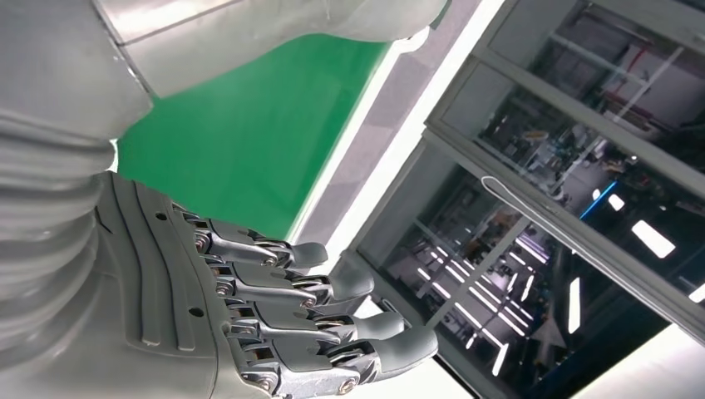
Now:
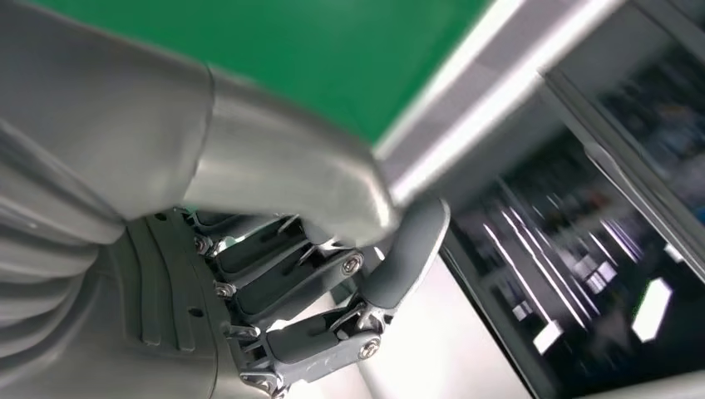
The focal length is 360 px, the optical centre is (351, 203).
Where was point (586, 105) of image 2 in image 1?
[470, 143]
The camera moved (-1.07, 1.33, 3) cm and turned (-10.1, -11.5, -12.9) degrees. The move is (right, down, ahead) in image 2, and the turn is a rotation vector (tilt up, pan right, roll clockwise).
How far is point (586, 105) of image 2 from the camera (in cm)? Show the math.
In image 1: (470, 143)
Lens distortion: small
Without the rotation = (470, 143) rotated by (10.1, 11.5, 12.9) degrees = (584, 108)
Shift in y = 108 - 105 = 3 px, too small to triangulate
Estimated depth ~ 229.7 cm
